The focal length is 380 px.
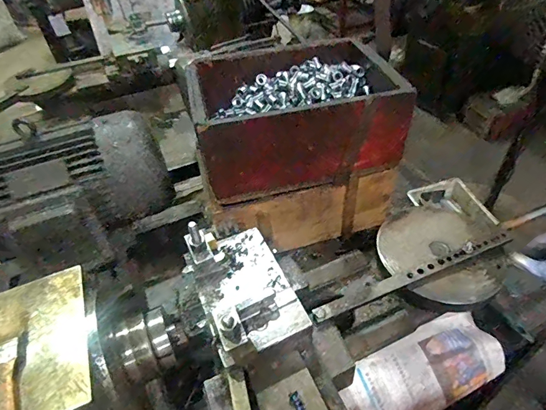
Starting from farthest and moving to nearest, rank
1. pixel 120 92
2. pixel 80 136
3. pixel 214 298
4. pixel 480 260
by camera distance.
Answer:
pixel 120 92 > pixel 80 136 > pixel 480 260 > pixel 214 298

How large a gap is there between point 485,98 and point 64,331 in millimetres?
2517

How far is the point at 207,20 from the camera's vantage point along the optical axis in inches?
46.32

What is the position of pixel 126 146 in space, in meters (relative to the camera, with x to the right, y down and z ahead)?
(-0.235, -0.095, 0.618)

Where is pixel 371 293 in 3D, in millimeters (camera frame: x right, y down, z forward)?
(137, 123, 521)

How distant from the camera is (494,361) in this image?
1.893 ft

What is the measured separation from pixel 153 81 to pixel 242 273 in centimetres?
83.3

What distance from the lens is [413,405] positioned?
54.5cm

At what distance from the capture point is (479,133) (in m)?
2.298

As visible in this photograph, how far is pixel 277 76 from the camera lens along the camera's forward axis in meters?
0.740

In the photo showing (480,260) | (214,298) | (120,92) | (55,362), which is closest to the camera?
(55,362)

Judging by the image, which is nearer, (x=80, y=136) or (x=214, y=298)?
(x=214, y=298)

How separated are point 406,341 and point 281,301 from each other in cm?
24.8

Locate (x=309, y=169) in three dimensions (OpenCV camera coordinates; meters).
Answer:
(0.064, -0.063, 0.660)

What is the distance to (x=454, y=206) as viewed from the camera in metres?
0.820

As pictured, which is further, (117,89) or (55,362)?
(117,89)

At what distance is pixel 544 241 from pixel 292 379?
352mm

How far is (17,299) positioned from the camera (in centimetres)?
38.7

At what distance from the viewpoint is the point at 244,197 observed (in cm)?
65.6

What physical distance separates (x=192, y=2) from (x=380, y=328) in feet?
3.518

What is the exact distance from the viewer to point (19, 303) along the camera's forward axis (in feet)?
1.258

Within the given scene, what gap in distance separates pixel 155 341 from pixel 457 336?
0.461m

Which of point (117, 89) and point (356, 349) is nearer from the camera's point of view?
point (356, 349)
